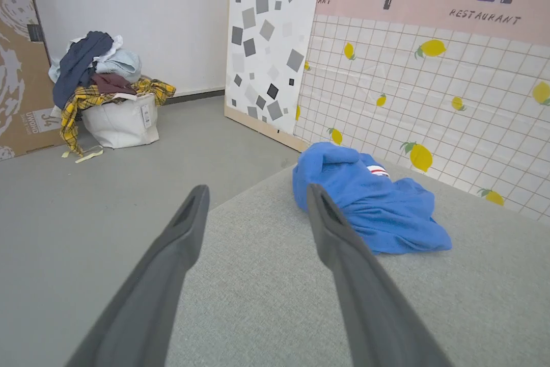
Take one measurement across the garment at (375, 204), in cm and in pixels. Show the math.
Physical span: about 21.3 cm
Edges: (299, 158), (448, 249)
Apparent span = sqrt((448 - 299)^2 + (249 - 158)^2) = 175 px
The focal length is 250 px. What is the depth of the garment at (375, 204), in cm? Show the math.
Distance = focal length * physical span / apparent span = 250 * 21.3 / 175 = 30.4 cm
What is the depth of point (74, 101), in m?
1.066
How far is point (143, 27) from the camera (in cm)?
150.2
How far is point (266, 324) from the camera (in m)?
0.238
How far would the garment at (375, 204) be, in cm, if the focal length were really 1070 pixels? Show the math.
Distance = focal length * physical span / apparent span = 1070 * 21.3 / 175 = 130.2 cm
